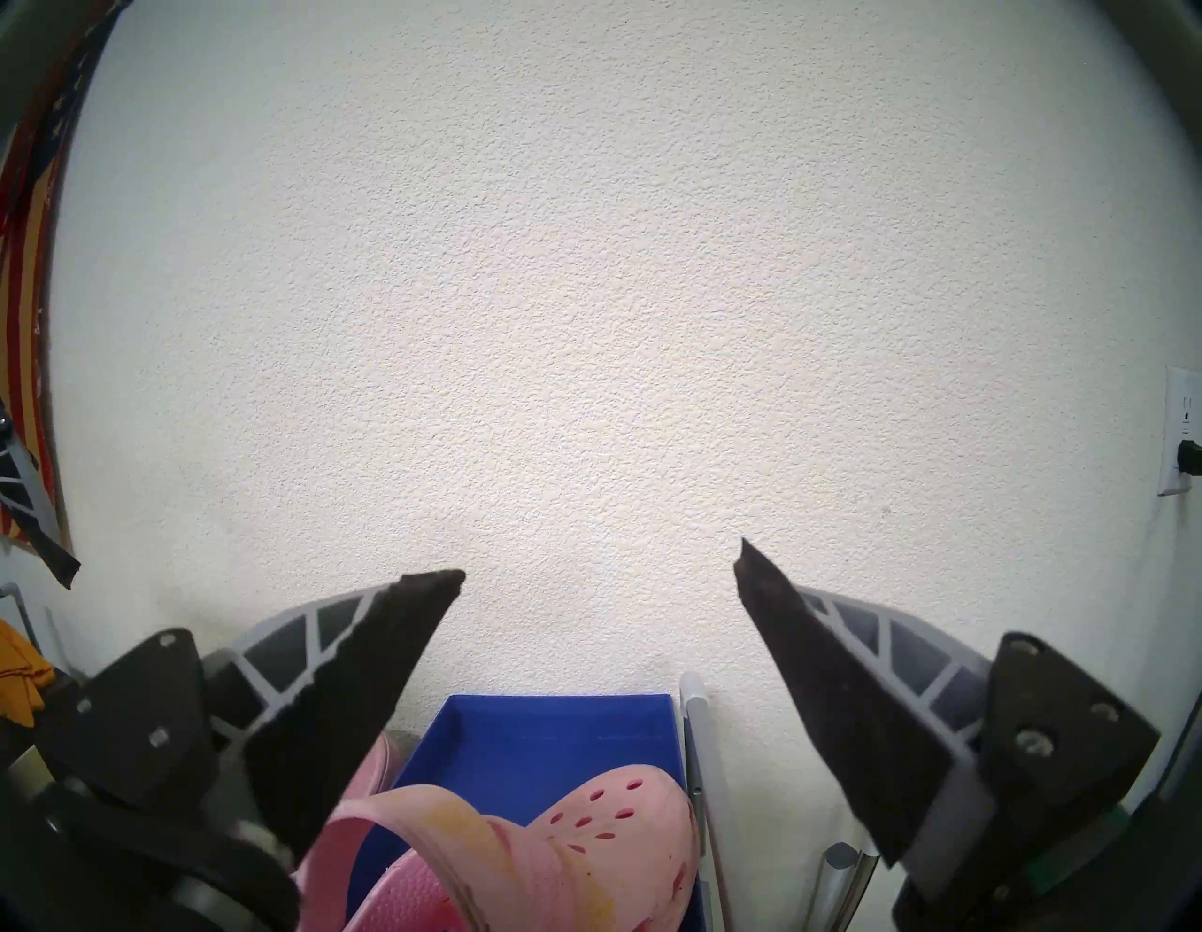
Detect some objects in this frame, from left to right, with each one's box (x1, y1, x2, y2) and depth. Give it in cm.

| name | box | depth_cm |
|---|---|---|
| pink clog shoe | [297, 765, 700, 932] | 15.0 |
| pink clog shoe | [342, 733, 404, 801] | 28.1 |
| blue plastic tray | [347, 695, 704, 932] | 30.9 |
| metal tube | [681, 673, 756, 932] | 16.0 |

